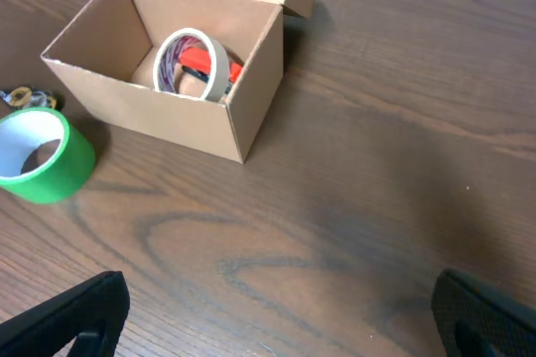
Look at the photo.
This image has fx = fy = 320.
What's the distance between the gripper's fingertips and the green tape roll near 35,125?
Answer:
14.6 in.
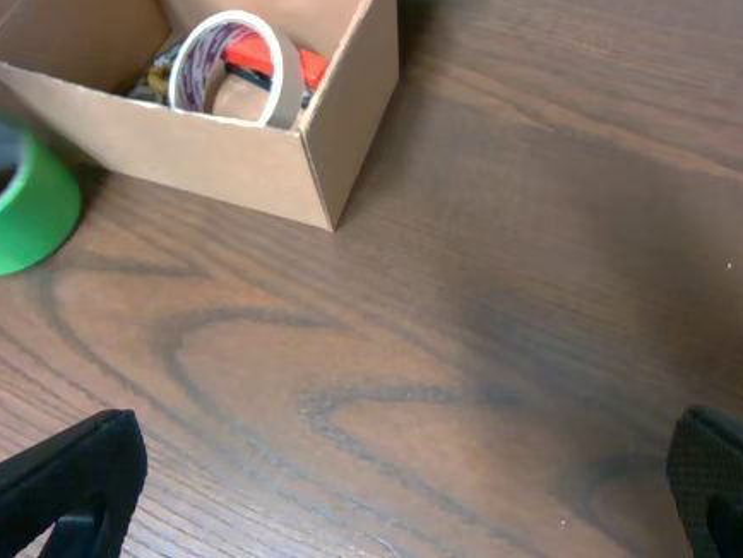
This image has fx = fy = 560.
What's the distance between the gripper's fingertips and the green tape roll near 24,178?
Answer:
12.2 in.
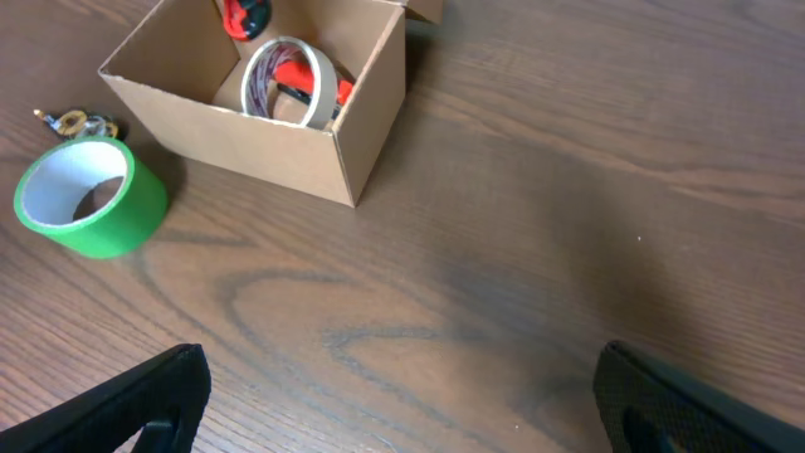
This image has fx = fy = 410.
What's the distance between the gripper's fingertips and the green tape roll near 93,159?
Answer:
14.5 in.
